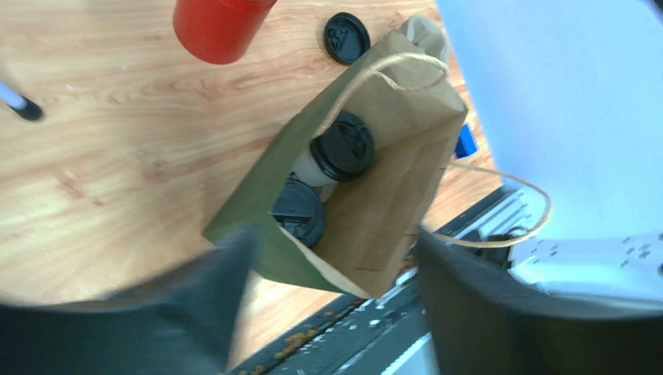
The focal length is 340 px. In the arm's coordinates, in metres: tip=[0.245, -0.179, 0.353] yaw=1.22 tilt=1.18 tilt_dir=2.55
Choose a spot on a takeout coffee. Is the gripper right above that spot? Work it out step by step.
Takeout coffee: pixel (342, 147)
Going straight down, the gripper lands at: (201, 253)
Error right in the picture ≈ 0.124 m
Error up in the picture ≈ 0.125 m
Picture right, in the arm's axes = (cos(yaw), sin(yaw)) = (cos(1.22), sin(1.22)) = (0.344, 0.939)
Picture up, in the arm's axes = (-sin(yaw), cos(yaw)) = (-0.939, 0.344)
Move = error right * picture right + error up * picture up = 0.124 * (0.344, 0.939) + 0.125 * (-0.939, 0.344) = (-0.075, 0.159) m
New position = tip + move = (0.245, -0.179) + (-0.075, 0.159) = (0.170, -0.020) m
Distance to move = sqrt((-0.075)^2 + 0.159^2) = 0.176 m
Lined up (within 0.02 m)? 0.176 >= 0.02, so no
